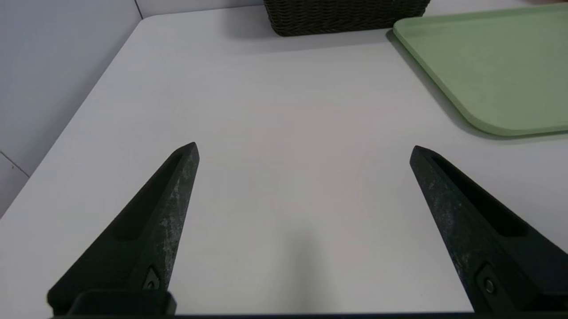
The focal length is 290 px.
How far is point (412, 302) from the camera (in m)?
0.173
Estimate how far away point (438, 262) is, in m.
0.188
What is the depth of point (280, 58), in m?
0.399
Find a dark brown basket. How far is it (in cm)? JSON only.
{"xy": [300, 17], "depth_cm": 41.7}
